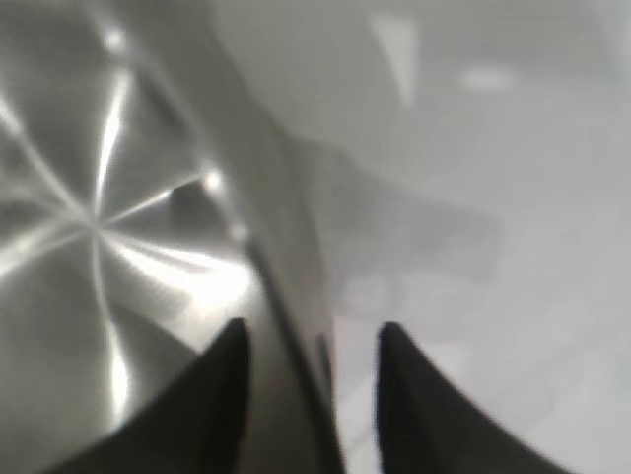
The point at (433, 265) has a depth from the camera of one hundred eighty-four millimetres.
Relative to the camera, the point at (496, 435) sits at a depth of seventy-seven millimetres.
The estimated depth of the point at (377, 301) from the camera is one hundred ninety-seven millimetres.
